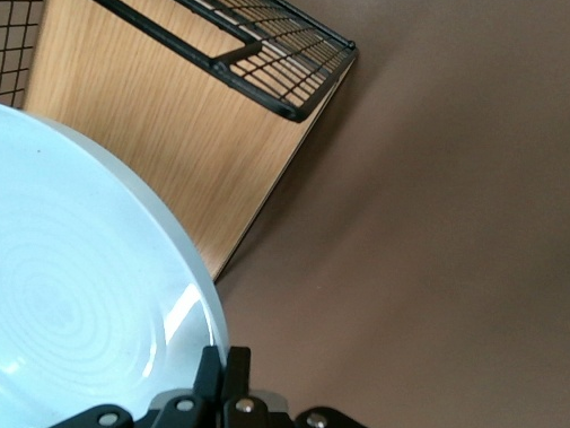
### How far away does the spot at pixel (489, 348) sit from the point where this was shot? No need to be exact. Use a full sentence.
The distance from the camera to the spot at pixel (489, 348) is 0.44 m.

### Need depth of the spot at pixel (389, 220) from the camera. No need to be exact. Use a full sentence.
The spot at pixel (389, 220) lies at roughly 0.41 m from the camera.

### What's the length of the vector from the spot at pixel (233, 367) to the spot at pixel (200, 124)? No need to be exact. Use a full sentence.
As the crow flies, the spot at pixel (233, 367) to the spot at pixel (200, 124) is 0.14 m.

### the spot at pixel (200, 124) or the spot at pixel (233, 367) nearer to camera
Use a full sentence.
Of the spot at pixel (233, 367) and the spot at pixel (200, 124), the one nearer the lens is the spot at pixel (233, 367).

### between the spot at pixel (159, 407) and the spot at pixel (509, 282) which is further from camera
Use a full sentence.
Of the spot at pixel (159, 407) and the spot at pixel (509, 282), the one with the larger depth is the spot at pixel (509, 282).

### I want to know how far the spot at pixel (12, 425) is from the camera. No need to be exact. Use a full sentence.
The depth at the spot at pixel (12, 425) is 0.20 m.

